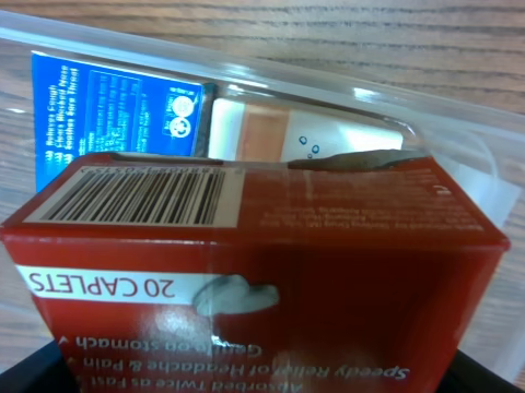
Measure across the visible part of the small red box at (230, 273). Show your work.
True size ≈ 7.1 cm
Endpoints: (19, 272), (491, 276)
Apparent size = √((491 - 19)² + (276 - 272)²) = 472 px
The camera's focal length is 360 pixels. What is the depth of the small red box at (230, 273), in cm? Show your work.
Depth = focal length × true size / apparent size = 360 × 7.1 / 472 = 5.4 cm
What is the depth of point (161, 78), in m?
0.16
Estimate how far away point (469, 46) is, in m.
0.17
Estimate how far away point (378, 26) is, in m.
0.17
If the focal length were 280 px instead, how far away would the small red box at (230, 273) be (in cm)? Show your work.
Depth = focal length × true size / apparent size = 280 × 7.1 / 472 = 4.2 cm
